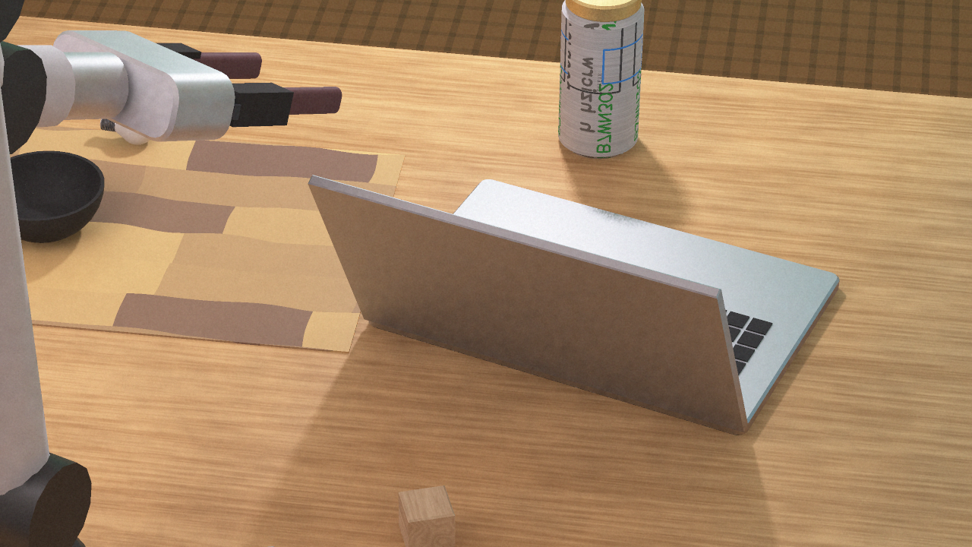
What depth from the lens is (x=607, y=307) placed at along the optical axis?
1.970m

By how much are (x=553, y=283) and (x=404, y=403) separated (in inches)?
7.19

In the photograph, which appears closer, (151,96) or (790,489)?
(151,96)

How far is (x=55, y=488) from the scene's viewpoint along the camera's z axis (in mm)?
1821

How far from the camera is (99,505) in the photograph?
199.0cm

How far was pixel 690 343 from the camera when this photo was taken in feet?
6.441

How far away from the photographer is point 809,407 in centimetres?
208.9

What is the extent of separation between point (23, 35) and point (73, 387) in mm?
525

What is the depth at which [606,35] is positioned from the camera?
2.283 meters

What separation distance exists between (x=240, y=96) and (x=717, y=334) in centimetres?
37.0

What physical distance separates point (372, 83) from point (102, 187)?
1.028 feet

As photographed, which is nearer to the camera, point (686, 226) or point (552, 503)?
point (552, 503)

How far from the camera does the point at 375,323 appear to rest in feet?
7.085

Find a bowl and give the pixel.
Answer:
(55,194)

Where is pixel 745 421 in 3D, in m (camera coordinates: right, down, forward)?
(0.191, 0.109, 2.047)

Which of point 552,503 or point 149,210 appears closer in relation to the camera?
point 552,503

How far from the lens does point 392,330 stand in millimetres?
2156

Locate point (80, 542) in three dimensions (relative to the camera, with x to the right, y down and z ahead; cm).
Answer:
(-27.8, 18.4, 190.9)
